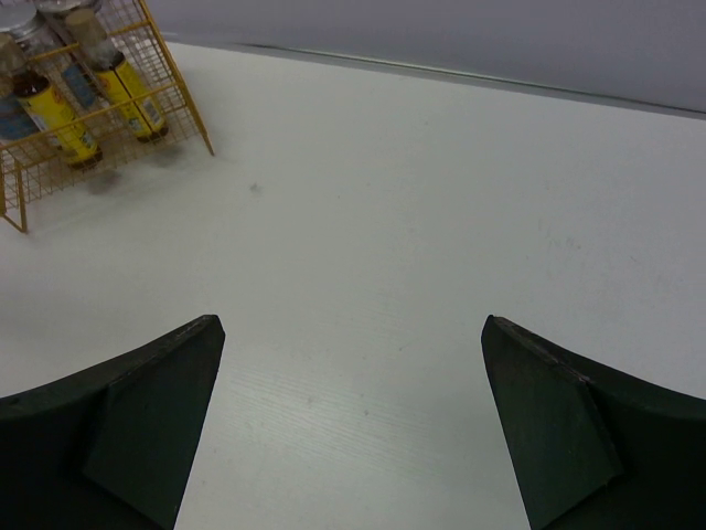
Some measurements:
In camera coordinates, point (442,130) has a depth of 0.566 metres.
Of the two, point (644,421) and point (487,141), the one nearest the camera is point (644,421).
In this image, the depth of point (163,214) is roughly 0.530 metres.
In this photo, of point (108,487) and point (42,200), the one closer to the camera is point (108,487).
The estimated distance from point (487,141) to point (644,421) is 0.534 metres.
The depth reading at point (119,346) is 0.444 metres.
